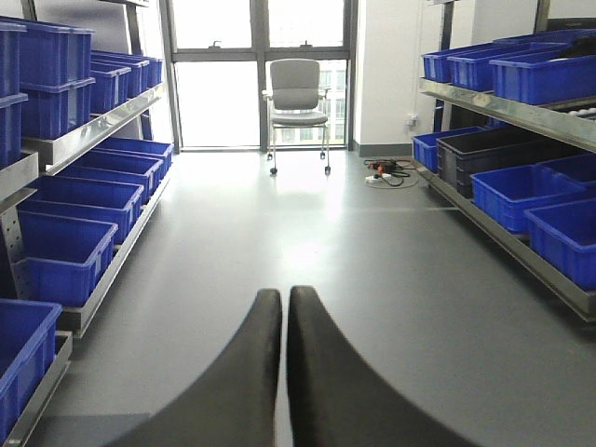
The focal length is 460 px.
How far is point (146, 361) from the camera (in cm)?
154.5
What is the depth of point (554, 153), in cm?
236.8
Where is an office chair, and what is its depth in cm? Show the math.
Position in the image: (298, 98)
Endpoints: (270, 117), (326, 115)
Apparent span = sqrt((326 - 270)^2 + (117 - 115)^2) = 56 px
Actual span: about 49.0 cm
Depth = focal length * actual span / apparent span = 460 * 49.0 / 56 = 402.5 cm
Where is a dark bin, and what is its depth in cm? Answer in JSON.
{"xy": [484, 154], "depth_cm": 236.7}
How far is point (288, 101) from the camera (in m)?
3.939
